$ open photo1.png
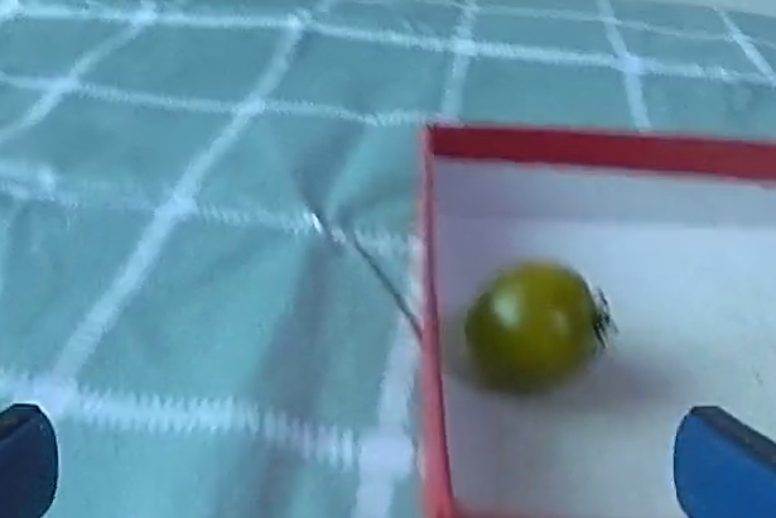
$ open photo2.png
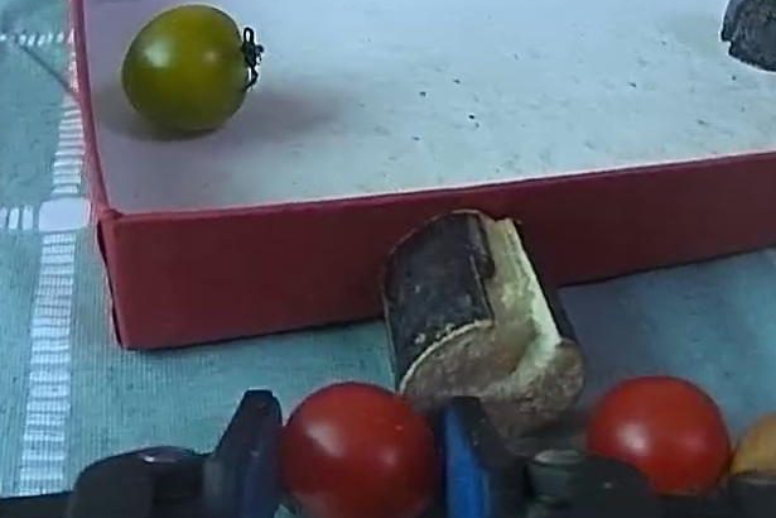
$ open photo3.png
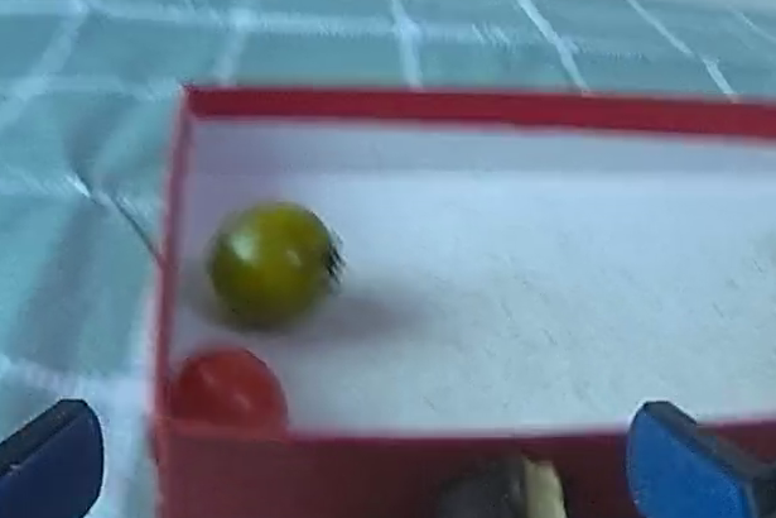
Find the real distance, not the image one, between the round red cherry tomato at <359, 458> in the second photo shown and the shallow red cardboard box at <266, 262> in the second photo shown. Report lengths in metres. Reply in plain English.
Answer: They're about 0.051 metres apart.
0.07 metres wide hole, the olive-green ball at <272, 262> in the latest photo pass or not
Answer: yes
